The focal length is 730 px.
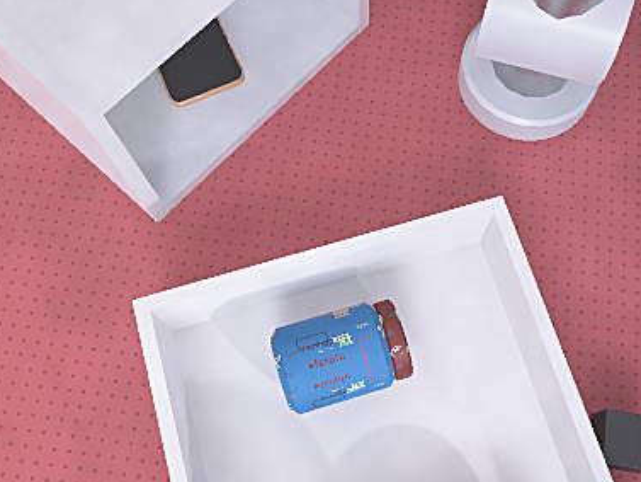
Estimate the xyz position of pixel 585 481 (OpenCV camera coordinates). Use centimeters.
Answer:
(19.8, 17.9, 52.6)

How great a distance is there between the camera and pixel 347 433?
593 mm

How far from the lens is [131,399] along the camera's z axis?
2.018ft

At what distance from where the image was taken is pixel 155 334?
55.6 centimetres

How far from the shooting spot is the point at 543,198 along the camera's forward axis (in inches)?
25.79

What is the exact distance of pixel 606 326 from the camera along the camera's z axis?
2.011 ft

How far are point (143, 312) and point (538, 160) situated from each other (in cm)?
37.5

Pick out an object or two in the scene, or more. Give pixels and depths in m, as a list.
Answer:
- jar (340, 355): 0.544 m
- block (626, 440): 0.542 m

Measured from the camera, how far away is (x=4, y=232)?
2.201 ft

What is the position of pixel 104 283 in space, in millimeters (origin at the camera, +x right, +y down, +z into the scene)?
(-188, 37, 650)

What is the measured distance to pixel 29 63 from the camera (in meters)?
0.503

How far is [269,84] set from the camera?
693 mm
